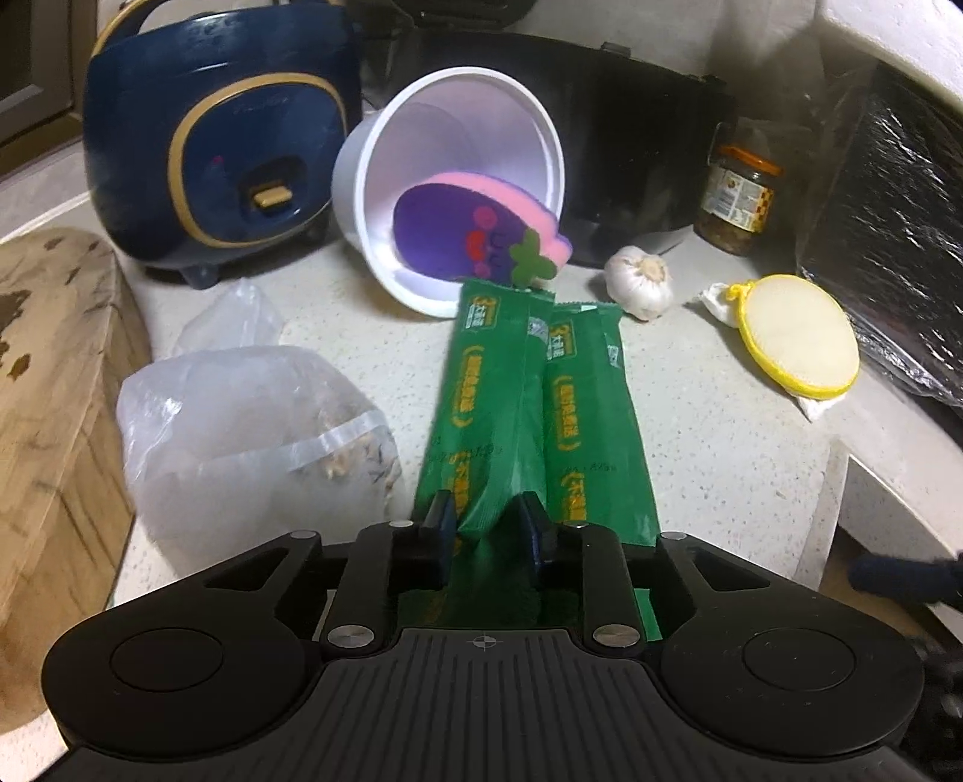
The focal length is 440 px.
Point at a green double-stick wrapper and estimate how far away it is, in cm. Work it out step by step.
Pixel: (536, 411)
Opposite edges: (427, 450), (650, 484)
Size in pixels = sqrt((650 - 427)**2 + (484 - 450)**2) = 226 px
Real size ~ 9.0 cm
Distance from the camera = focal length * real size / size in pixels = 440 * 9.0 / 226 = 17.5 cm
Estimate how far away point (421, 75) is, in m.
0.306
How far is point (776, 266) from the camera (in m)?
0.410
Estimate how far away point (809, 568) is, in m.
0.157
